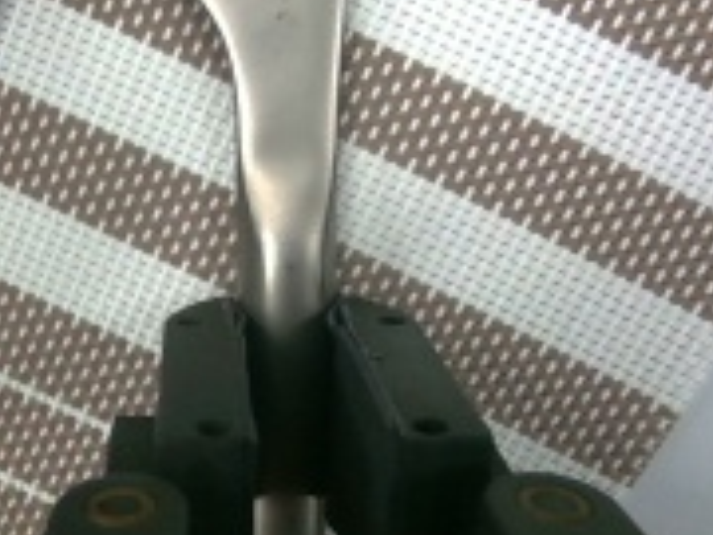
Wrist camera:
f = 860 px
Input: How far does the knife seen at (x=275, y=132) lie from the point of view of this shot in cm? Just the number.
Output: 9.2
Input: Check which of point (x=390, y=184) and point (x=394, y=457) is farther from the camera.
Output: point (x=390, y=184)
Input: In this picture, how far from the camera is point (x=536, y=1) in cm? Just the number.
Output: 11.0
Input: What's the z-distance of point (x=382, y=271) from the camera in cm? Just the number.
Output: 11.2
